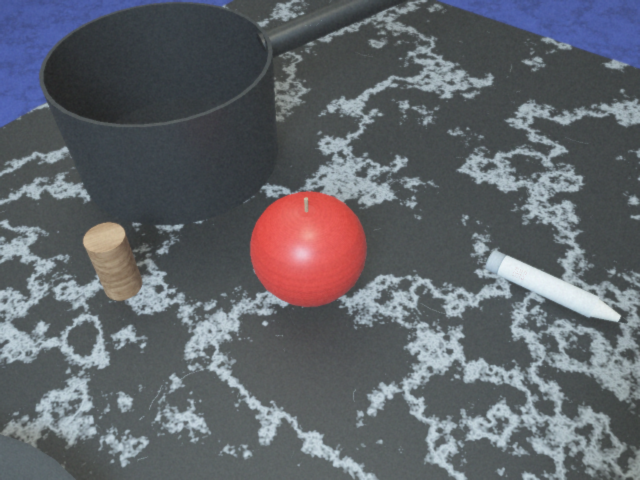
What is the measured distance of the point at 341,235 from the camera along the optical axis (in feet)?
1.255

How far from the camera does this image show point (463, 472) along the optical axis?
34.6cm

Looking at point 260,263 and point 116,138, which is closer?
point 260,263

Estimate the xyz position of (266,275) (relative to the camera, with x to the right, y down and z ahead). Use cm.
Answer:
(-3.3, 2.2, 39.0)

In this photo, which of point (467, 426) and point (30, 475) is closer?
point (30, 475)

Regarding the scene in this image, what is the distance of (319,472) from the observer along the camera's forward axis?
1.140ft

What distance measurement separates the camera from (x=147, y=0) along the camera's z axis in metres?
2.650

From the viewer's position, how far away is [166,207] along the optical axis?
464mm

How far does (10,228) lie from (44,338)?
115mm

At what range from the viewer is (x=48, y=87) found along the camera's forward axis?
0.457 metres

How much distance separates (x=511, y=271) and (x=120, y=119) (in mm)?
363

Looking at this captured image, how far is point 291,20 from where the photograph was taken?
489 mm

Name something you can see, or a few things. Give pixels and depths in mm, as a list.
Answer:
- cylinder (113,260): 402 mm

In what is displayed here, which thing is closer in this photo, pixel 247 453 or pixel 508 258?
pixel 247 453

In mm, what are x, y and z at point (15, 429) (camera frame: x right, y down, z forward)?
(-179, 111, 368)

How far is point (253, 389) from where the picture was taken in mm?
383

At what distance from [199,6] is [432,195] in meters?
0.247

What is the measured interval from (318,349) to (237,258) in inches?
3.85
